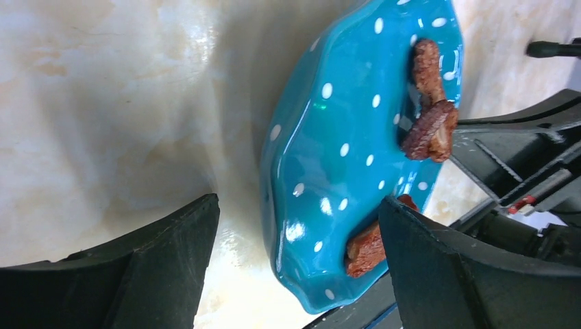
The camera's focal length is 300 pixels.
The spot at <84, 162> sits eleven centimetres from the camera.
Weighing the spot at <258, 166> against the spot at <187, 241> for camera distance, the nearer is the spot at <187, 241>.
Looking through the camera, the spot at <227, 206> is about sixteen centimetres away.
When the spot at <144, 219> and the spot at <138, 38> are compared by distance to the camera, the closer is the spot at <138, 38>.
